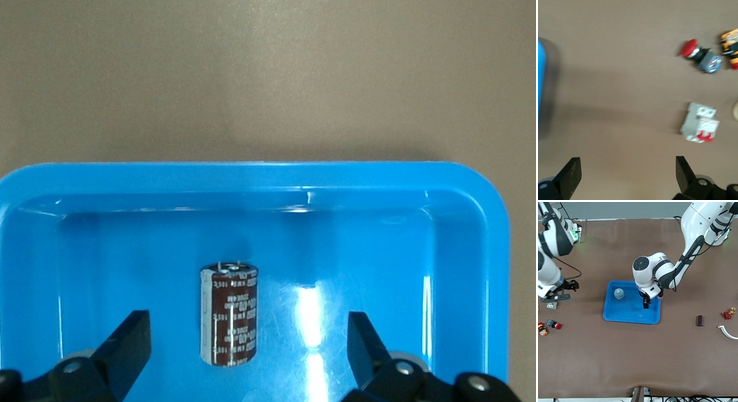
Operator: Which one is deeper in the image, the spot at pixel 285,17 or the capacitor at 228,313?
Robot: The spot at pixel 285,17.
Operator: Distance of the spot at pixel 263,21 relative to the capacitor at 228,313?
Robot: About 0.161 m.
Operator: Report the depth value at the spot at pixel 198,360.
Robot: About 0.190 m.
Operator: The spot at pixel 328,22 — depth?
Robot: About 0.193 m.
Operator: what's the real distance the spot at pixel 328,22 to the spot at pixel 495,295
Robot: About 0.175 m.
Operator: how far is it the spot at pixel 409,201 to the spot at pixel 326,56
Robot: About 0.096 m.
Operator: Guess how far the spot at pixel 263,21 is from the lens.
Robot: About 0.190 m.
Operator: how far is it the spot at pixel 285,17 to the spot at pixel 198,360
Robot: About 0.202 m.
